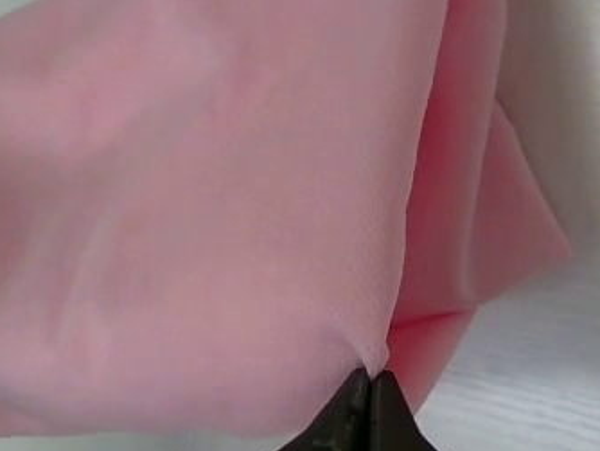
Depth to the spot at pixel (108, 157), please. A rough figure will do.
about 10 inches
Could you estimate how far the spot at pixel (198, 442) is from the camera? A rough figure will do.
about 13 inches
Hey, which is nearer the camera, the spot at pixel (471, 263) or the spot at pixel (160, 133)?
the spot at pixel (471, 263)
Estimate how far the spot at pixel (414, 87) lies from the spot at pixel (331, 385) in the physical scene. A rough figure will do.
about 3 inches
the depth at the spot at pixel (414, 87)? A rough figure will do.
about 7 inches
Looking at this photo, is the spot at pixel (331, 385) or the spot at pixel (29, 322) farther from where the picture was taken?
the spot at pixel (29, 322)
